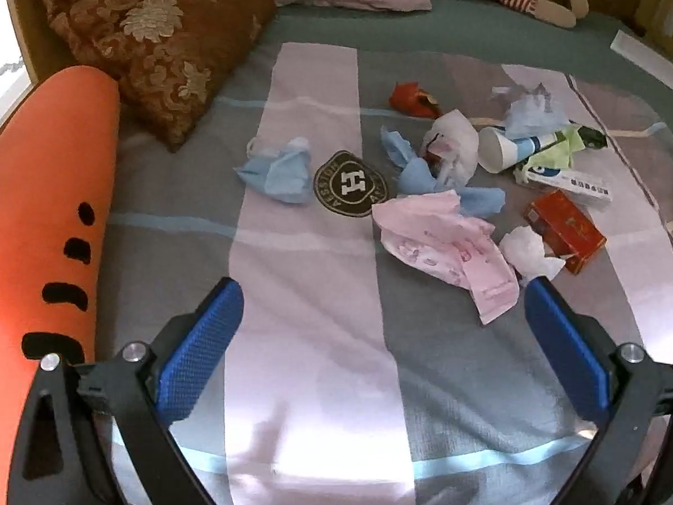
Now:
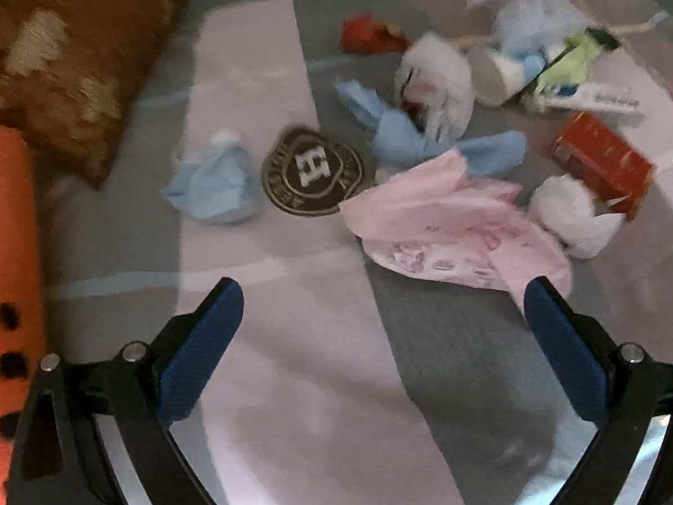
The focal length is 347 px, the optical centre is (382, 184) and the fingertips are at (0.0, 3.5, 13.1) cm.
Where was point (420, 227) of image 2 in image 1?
[421, 230]
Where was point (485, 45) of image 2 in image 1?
[494, 127]
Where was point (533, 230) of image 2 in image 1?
[496, 252]
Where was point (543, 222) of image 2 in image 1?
[506, 256]
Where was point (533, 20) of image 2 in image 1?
[536, 114]
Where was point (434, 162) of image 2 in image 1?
[438, 194]
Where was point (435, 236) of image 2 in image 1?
[429, 240]
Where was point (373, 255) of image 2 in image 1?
[385, 243]
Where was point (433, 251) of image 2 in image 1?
[425, 251]
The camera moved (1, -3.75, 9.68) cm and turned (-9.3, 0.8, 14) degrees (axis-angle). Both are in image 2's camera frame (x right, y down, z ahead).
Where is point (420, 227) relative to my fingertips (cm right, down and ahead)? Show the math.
In image 1: (421, 230)
Lens distortion: small
With the camera's turn undone = (421, 230) rotated by (9.3, -0.8, -14) degrees = (419, 164)
Disparity in y = 164 - 227 = -63 px
Pixels from centre = 164 - 184 = -20 px
Depth = (focal length * move down - pixels from centre * move ahead) / disparity = (347 * (-3.75) - (-20) * 9.68) / (-63) = (-1301.25 - (-193.6)) / (-63) = -1107.65 / (-63) = 17.6 cm
Right of the camera = (x - centre x) * depth / focal length = (420 - 382) * 17.6 / 347 = 1.9 cm
Down from the camera = (y - centre y) * depth / focal length = (227 - 184) * 17.6 / 347 = 2.2 cm
From the fingertips = (right, down, depth) - fingertips = (1.9, 2.2, 17.6) - (0.0, 3.5, 13.1) = (1.9, -1.3, 4.5) cm
Would closing now pinch that exact spot? no
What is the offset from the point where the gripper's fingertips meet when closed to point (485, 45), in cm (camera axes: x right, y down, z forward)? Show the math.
In image 1: (494, 127)
Lens distortion: too large to triangulate
Estimated depth: about 27.5 cm
Right of the camera: about 8.9 cm
Down from the camera: about -12.1 cm
From the fingertips = (right, down, depth) - fingertips = (8.9, -12.1, 27.5) - (0.0, 3.5, 13.1) = (8.9, -15.6, 14.4) cm
Would closing now pinch that exact spot? no
